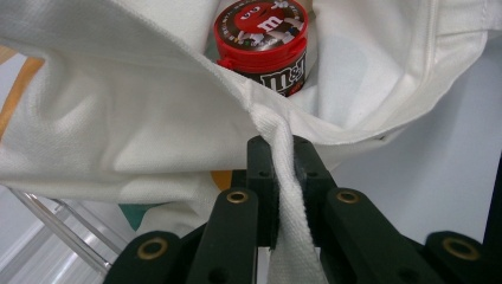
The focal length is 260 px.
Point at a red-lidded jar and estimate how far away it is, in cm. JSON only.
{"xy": [261, 26], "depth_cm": 16.7}
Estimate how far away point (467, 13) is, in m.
0.179
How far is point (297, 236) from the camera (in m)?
0.074
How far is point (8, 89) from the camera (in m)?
0.286
